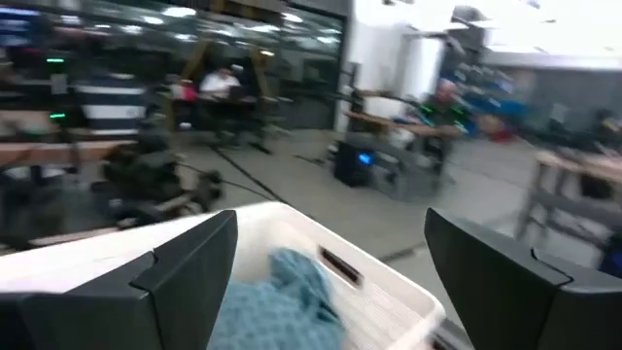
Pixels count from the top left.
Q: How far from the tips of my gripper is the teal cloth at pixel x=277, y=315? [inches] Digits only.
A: 12.2
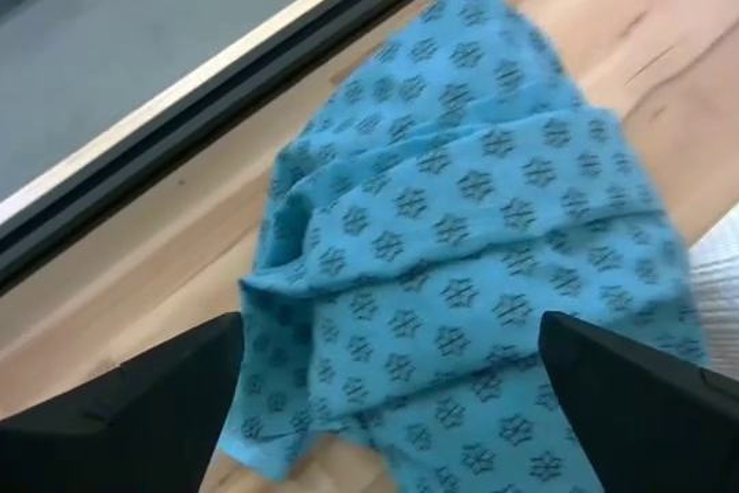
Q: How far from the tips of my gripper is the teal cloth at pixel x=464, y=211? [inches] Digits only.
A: 1.7
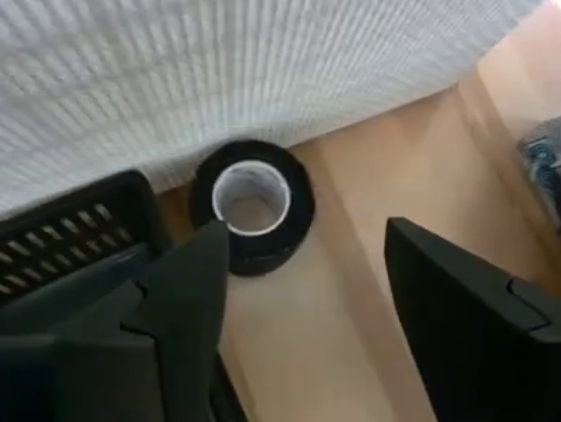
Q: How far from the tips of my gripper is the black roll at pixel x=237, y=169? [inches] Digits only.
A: 3.3
